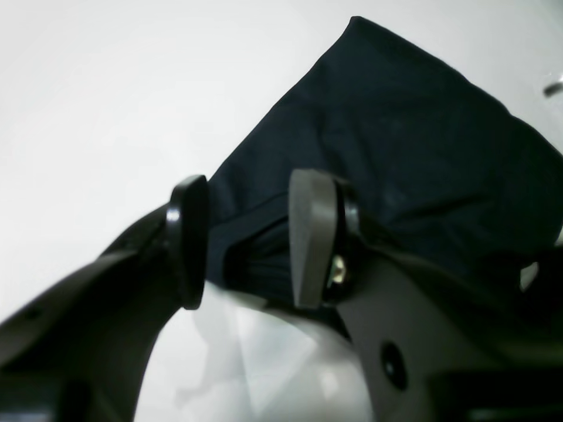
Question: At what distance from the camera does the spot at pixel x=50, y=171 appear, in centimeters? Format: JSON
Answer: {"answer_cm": 19.1}

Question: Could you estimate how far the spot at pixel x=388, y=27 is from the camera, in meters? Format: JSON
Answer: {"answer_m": 0.359}

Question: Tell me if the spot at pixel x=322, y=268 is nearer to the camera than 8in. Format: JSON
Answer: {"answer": true}

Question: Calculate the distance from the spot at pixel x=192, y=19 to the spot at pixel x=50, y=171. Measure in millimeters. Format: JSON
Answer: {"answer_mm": 175}

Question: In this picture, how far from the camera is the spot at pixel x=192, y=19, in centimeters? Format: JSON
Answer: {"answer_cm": 27.0}

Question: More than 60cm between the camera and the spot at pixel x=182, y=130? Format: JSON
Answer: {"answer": false}

